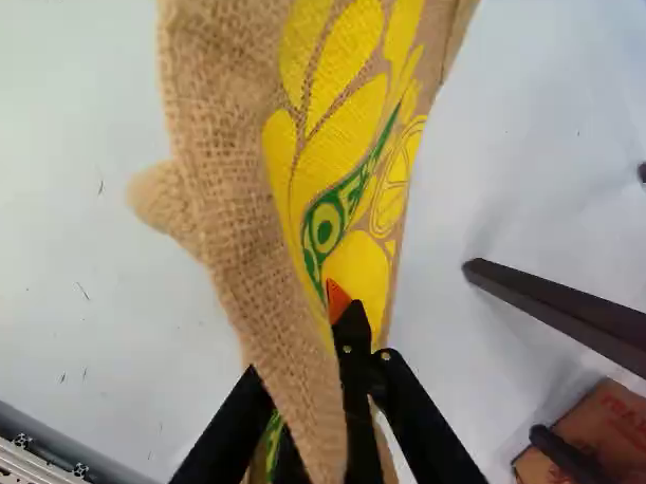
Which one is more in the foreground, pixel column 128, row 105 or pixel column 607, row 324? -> pixel column 607, row 324
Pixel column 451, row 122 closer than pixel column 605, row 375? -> Yep
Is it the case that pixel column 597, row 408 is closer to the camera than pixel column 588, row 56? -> Nope
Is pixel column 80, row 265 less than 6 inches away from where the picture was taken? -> Nope
